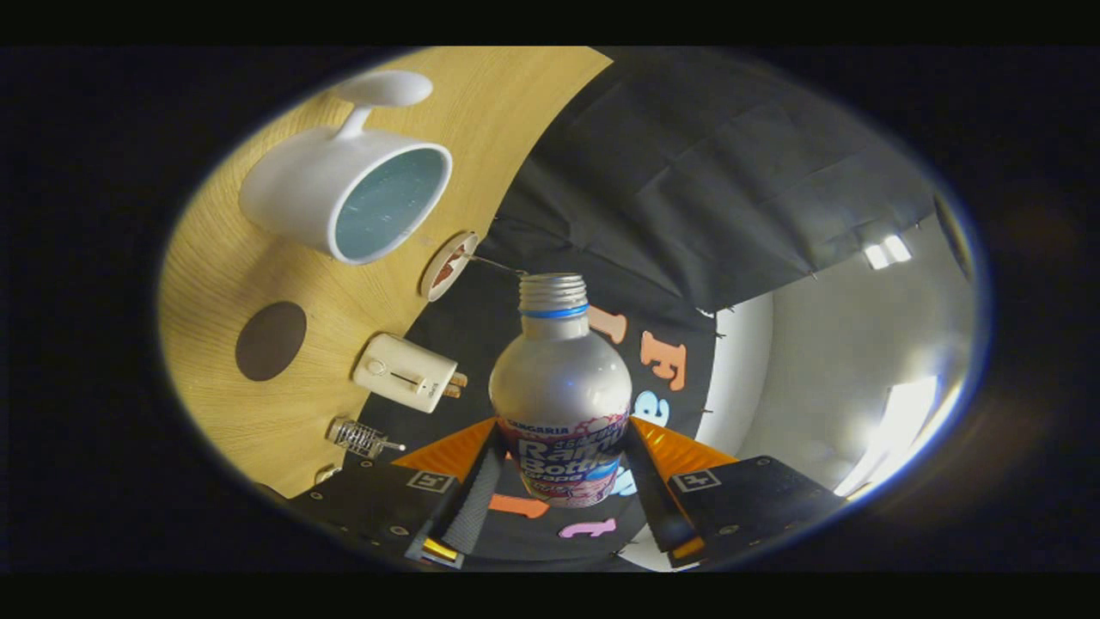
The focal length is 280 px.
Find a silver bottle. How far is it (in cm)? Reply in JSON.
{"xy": [559, 381], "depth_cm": 10.2}
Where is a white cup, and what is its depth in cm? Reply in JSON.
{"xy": [345, 186], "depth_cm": 5.8}
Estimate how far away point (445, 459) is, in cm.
9.5
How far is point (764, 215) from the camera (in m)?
0.648
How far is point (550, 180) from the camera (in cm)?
74.6
